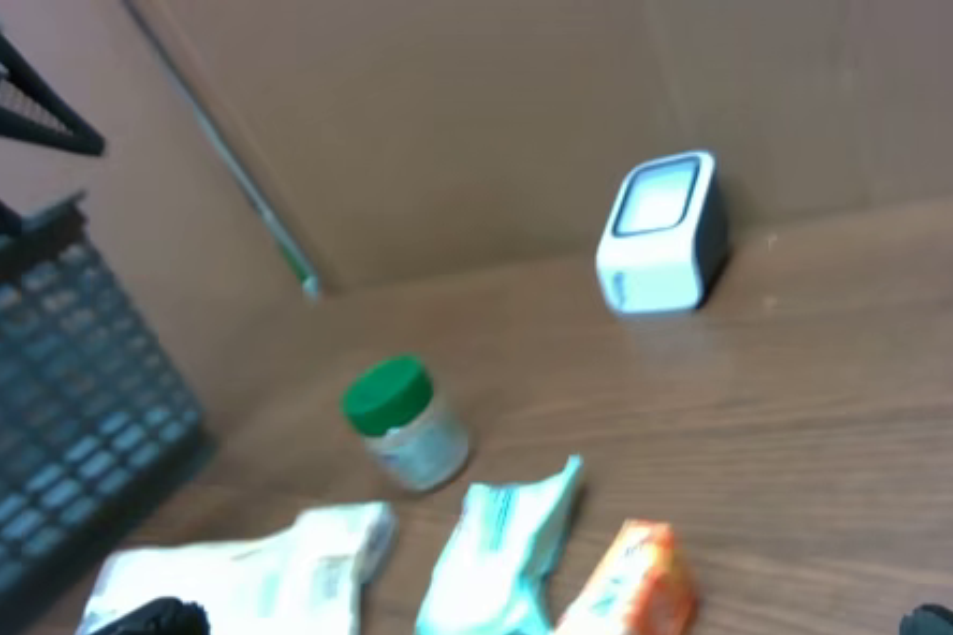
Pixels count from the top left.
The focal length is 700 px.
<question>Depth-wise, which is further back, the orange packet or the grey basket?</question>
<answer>The grey basket, it's more distant.</answer>
